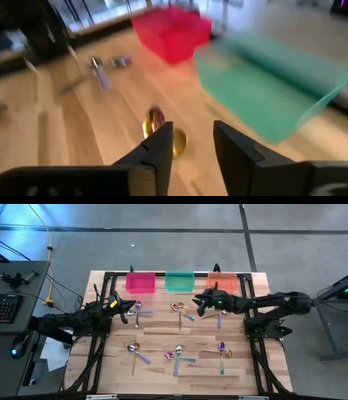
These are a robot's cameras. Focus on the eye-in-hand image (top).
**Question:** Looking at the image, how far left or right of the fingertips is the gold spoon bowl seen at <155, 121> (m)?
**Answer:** Left by 0.044 meters.

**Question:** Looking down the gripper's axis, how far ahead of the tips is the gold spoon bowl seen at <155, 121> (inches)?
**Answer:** 5.4 inches.

